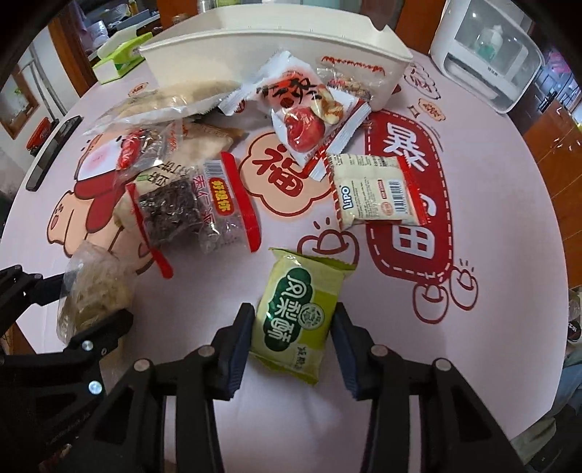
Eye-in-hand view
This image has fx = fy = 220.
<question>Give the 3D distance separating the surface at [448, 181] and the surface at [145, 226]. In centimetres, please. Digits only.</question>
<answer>27.5</answer>
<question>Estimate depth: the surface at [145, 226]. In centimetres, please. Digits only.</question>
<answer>11.9</answer>
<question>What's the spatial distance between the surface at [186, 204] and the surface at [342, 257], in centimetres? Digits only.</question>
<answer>11.2</answer>
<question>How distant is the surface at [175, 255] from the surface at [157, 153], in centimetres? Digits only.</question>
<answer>8.2</answer>
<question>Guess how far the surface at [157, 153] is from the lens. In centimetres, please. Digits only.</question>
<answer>13.8</answer>
